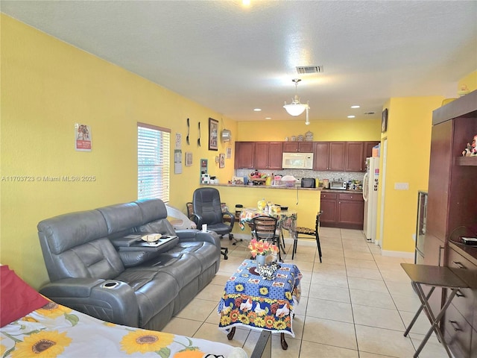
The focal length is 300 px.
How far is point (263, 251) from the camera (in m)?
2.92
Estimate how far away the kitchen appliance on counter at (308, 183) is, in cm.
746.5
